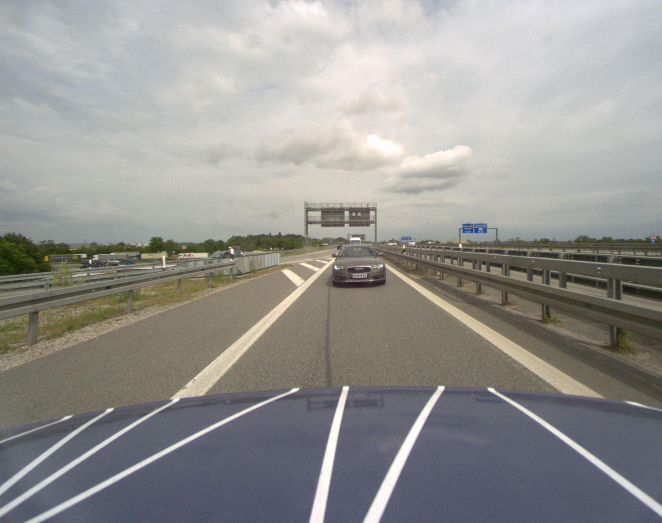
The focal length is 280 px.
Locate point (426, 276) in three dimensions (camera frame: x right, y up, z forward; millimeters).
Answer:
(4426, -673, 12840)

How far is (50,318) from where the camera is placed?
16.7 ft

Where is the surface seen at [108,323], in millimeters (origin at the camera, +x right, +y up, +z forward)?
(-4999, -1372, 6743)

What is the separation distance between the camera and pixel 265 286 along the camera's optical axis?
11146 millimetres

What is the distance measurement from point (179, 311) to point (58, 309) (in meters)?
2.63

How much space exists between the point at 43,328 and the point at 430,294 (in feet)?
32.3

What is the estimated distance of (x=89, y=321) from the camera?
709 centimetres

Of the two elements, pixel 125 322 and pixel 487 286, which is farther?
pixel 125 322

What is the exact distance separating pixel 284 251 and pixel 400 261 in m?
23.9

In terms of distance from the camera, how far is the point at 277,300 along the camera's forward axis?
833cm

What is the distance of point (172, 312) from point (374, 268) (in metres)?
6.77

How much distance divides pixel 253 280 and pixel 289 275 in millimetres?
1890

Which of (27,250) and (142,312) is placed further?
(27,250)

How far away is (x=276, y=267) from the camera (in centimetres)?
1963

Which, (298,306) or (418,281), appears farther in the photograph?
(418,281)

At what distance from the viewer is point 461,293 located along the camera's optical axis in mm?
8726

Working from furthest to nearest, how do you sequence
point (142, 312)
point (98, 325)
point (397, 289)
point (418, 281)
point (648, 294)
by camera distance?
point (418, 281), point (397, 289), point (142, 312), point (98, 325), point (648, 294)

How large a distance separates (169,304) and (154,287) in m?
0.89

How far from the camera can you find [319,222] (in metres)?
63.0

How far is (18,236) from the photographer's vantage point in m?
84.5

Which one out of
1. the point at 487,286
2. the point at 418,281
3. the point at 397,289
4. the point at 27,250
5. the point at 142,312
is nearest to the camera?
the point at 487,286

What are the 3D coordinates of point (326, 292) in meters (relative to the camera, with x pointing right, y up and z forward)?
(-0.13, -1.01, 9.55)

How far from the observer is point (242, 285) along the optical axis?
1193 cm
